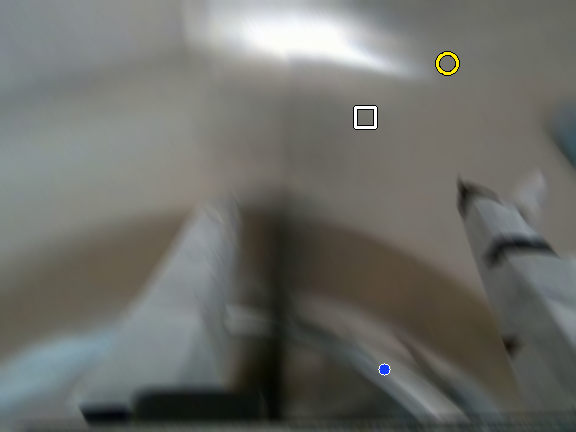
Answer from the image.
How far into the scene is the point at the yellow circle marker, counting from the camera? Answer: Approximately 22.1 cm
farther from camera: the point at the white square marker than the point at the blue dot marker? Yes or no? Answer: Yes
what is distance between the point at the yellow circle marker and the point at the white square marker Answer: Approximately 6.3 cm
